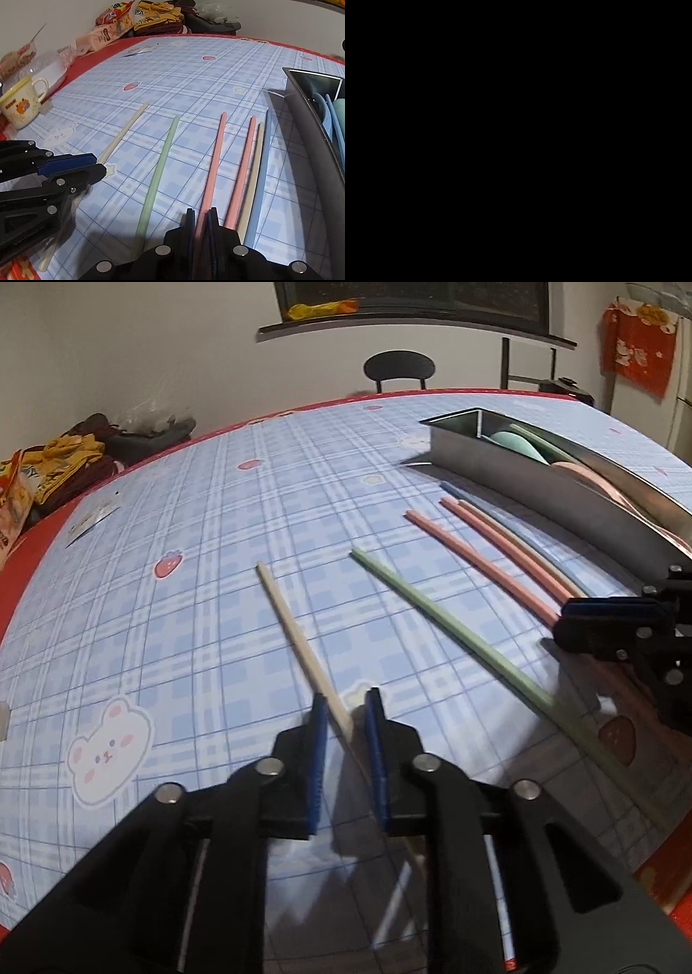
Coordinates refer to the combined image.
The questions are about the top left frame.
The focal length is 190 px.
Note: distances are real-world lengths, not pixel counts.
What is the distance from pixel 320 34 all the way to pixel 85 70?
120.6 cm

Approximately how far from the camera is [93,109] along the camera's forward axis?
282 millimetres

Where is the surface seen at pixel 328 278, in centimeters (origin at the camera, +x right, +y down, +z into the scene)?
(9.9, 8.8, 6.7)

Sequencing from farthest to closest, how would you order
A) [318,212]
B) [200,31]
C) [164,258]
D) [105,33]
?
[200,31] > [105,33] > [318,212] > [164,258]

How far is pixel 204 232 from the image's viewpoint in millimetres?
117

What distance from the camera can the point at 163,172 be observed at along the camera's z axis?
16.3 cm

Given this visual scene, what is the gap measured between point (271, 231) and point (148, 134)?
0.497 ft

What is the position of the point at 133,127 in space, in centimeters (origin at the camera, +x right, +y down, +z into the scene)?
(-4.5, -1.5, 22.0)

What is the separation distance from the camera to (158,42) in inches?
20.57

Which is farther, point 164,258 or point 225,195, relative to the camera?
point 225,195

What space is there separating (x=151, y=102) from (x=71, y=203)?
0.529ft

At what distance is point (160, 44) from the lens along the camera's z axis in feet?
1.656

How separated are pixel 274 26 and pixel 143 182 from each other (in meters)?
1.233

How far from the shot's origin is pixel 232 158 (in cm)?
15.9

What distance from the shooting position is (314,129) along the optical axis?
0.123 m

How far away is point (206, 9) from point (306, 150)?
1.047 meters

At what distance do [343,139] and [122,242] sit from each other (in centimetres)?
21.1

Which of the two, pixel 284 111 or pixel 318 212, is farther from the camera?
pixel 284 111

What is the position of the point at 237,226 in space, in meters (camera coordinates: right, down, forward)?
(0.042, 0.056, 0.111)

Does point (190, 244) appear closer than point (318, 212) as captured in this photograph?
Yes

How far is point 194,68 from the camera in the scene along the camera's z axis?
1.057 ft

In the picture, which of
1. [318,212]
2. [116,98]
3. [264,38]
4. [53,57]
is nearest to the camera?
[318,212]

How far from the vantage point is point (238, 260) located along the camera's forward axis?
0.214 ft
